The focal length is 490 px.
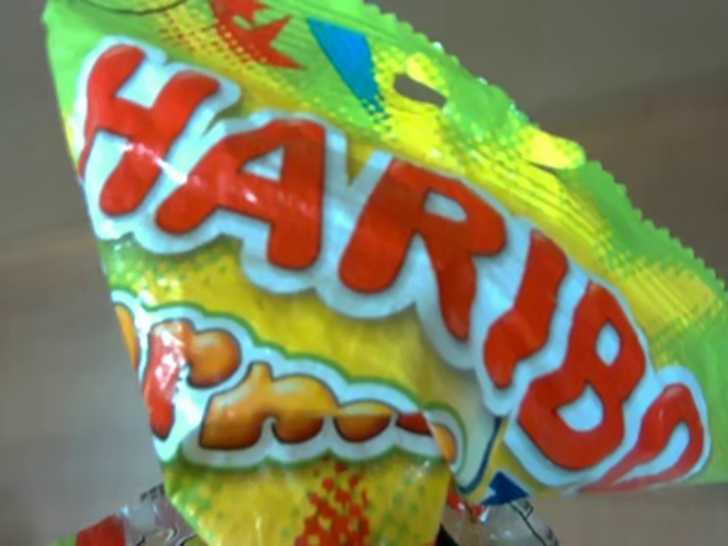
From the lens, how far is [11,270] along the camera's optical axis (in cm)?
48.7

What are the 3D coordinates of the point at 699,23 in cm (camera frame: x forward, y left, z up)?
(30.5, -20.4, 15.2)

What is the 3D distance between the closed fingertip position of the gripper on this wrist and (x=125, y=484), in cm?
35.8

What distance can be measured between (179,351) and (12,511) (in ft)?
1.571

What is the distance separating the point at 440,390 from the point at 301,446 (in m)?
0.021

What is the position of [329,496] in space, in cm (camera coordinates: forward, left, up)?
(6.1, 0.4, -2.8)

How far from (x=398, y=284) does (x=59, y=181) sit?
43.8cm

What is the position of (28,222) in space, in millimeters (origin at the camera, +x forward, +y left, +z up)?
(459, 326, 49)

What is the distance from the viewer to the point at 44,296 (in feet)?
1.513

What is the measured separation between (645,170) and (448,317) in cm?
30.7

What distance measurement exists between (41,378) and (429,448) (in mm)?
481

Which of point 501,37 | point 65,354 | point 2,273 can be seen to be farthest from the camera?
point 2,273

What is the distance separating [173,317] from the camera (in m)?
0.060

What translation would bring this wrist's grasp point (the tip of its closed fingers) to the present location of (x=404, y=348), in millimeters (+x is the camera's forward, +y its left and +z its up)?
(-28, -10, 24)

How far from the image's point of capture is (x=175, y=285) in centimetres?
6.1

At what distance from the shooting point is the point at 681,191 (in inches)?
12.15

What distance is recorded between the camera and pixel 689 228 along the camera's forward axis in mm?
302

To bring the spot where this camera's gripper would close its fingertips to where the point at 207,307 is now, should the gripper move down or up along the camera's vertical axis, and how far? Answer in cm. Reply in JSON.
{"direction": "up", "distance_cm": 3.0}

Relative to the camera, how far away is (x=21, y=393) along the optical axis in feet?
1.427

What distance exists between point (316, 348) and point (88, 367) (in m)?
0.433

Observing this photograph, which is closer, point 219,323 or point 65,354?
point 219,323

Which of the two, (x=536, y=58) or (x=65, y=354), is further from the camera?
(x=65, y=354)

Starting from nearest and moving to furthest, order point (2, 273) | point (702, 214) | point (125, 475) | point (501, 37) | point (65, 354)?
point (702, 214)
point (501, 37)
point (125, 475)
point (65, 354)
point (2, 273)

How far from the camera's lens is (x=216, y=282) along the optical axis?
0.062 metres

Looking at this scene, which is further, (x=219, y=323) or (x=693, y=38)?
(x=693, y=38)

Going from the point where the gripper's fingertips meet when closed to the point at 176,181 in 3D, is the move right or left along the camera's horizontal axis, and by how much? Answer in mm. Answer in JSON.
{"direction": "left", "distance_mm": 21}

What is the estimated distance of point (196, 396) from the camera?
0.059m
